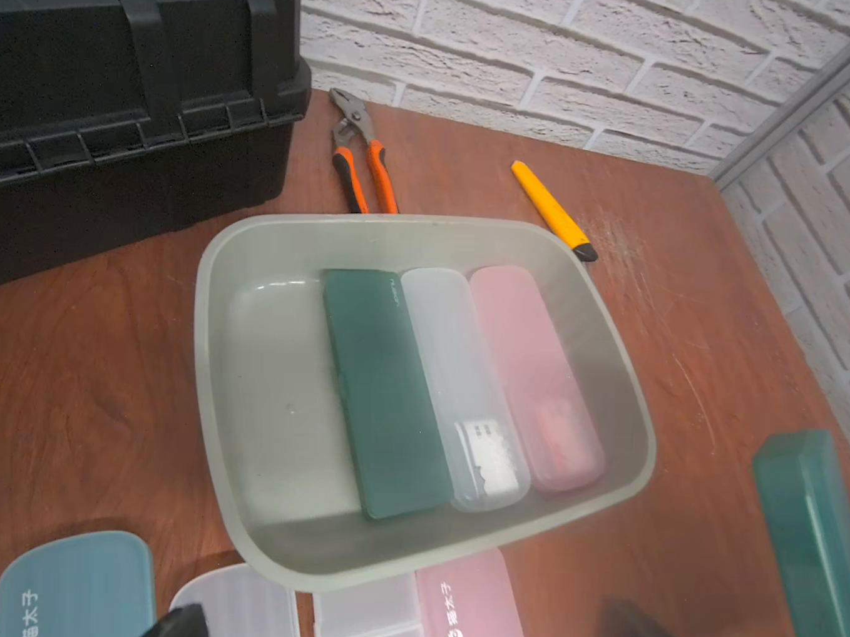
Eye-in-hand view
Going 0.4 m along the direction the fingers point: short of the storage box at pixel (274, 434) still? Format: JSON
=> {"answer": false}
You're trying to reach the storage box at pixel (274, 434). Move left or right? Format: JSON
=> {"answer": "left"}
